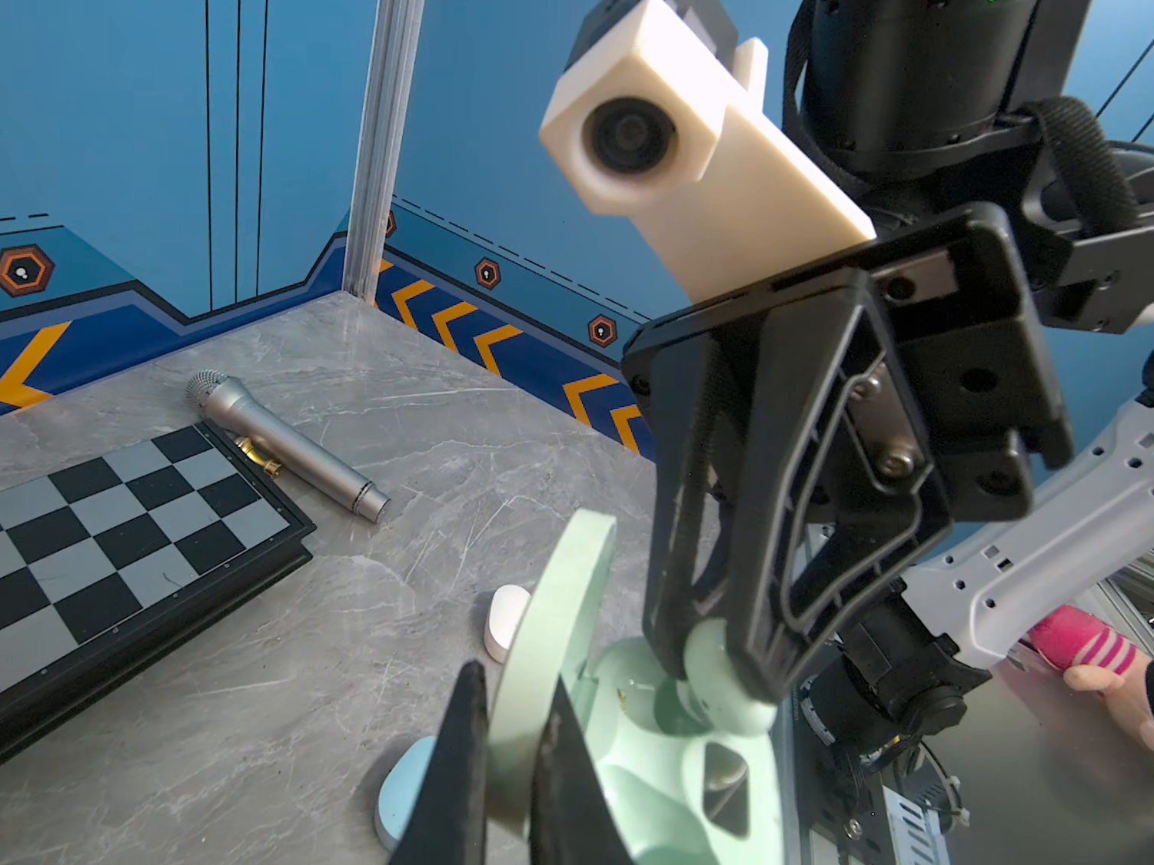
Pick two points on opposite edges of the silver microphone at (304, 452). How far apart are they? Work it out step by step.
Actual size ≈ 22.9 cm
Endpoints: (191, 378), (385, 505)
Size in pixels = √((385 - 191)² + (505 - 378)²) = 232 px
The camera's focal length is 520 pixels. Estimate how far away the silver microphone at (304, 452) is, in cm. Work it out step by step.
Depth = focal length · actual size / size in pixels = 520 · 22.9 / 232 = 51.3 cm
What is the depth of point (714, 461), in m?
0.149
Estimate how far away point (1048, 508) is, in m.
0.343
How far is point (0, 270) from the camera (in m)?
0.441
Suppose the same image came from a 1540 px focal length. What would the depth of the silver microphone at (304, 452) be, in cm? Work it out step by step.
Depth = focal length · actual size / size in pixels = 1540 · 22.9 / 232 = 152.0 cm
